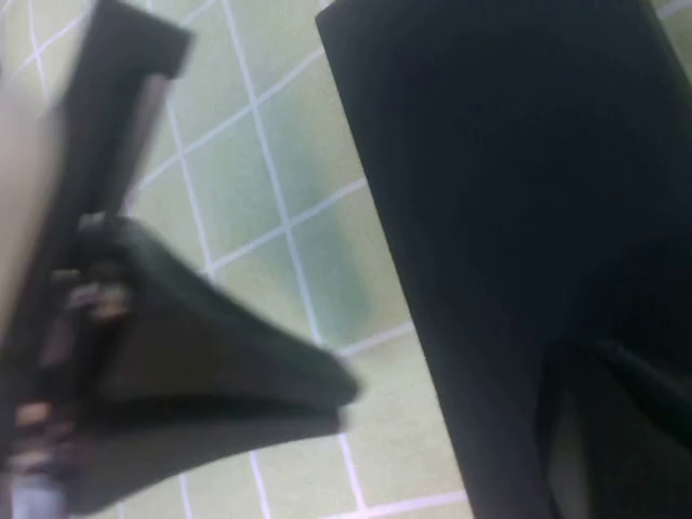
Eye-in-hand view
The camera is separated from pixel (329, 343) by nine inches.
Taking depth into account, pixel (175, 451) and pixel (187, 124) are six inches apart.
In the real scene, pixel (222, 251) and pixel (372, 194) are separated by three inches, point to point.
